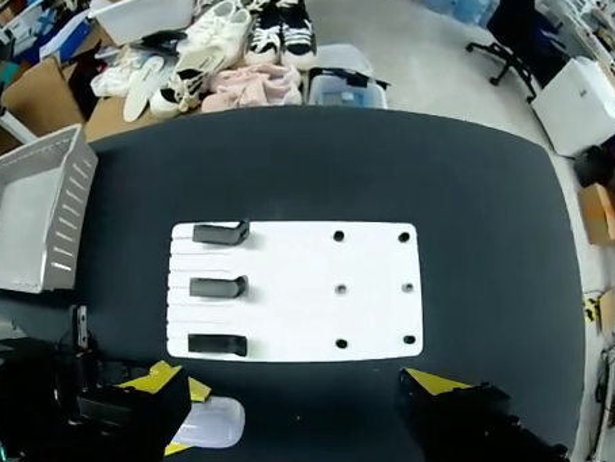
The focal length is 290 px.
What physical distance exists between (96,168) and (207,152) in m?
0.20

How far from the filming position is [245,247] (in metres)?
0.32

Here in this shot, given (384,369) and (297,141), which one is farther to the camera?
(297,141)

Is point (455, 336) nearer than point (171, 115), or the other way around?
point (455, 336)

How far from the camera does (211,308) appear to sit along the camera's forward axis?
0.30 metres

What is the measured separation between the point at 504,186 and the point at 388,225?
23.8cm

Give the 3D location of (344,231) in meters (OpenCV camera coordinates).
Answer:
(0.044, 0.000, 0.334)

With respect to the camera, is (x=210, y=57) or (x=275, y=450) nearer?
(x=275, y=450)

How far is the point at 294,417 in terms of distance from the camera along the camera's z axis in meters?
0.27

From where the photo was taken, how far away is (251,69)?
2.113 ft

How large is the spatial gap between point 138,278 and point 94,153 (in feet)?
0.76

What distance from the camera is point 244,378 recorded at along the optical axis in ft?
0.93

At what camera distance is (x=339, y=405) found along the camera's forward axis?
280mm

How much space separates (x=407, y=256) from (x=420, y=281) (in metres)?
0.04

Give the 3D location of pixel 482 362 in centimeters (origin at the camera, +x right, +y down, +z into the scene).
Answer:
(23.7, 16.5, 29.9)

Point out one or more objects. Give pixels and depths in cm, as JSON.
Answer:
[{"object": "case", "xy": [214, 424], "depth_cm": 12.6}, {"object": "board", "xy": [302, 259], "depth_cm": 32.2}]

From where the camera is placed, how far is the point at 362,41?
1.58 meters

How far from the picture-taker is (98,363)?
0.13 meters
